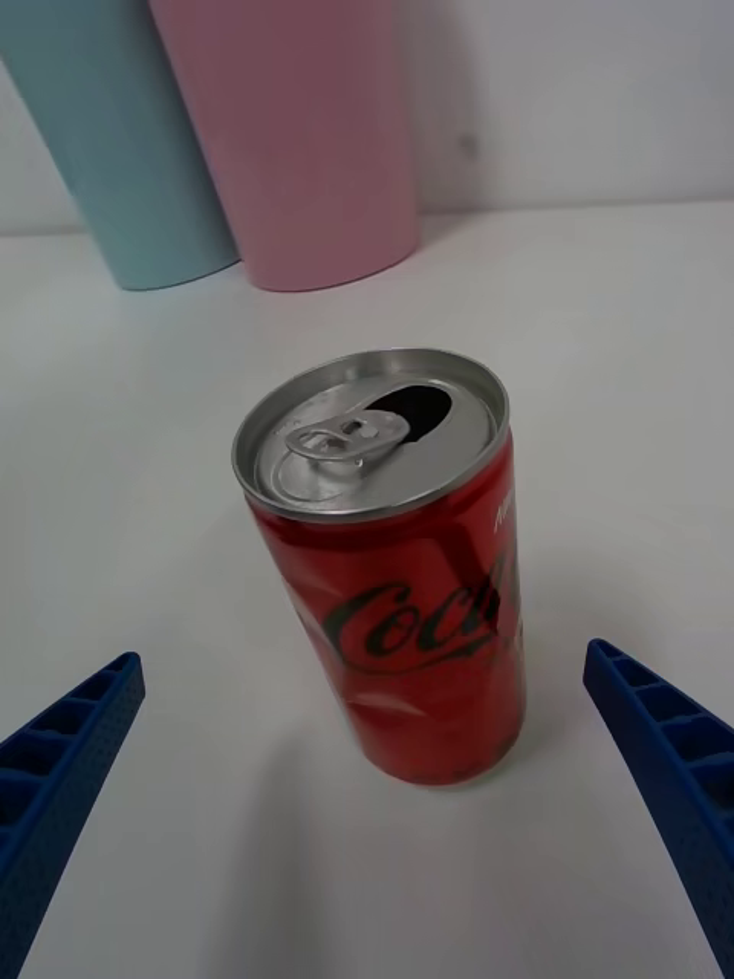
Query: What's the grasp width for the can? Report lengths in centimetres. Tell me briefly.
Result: The can is approximately 4.9 cm in width.
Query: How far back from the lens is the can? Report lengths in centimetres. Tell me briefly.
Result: The camera sees the can at a depth of 11.0 cm.
